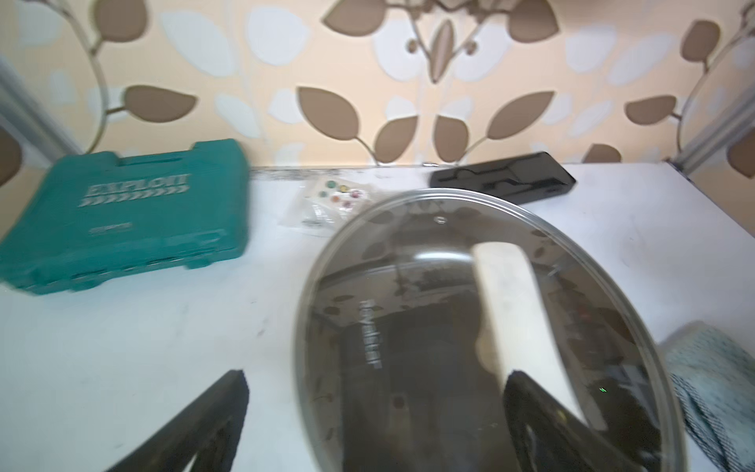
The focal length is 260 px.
(1) sideways offset the black case located at (502, 179) vs gripper
Solution: right by 21.7 cm
(2) The green case located at (130, 216): left or right of the hand?
Solution: left
(3) By how much should the gripper move forward to bring its tips level with the black case located at (502, 179)?
Solution: ~38.3 cm
(4) How far forward is the green case located at (130, 216), measured from the fingertips along where the gripper points?
Solution: ~23.3 cm
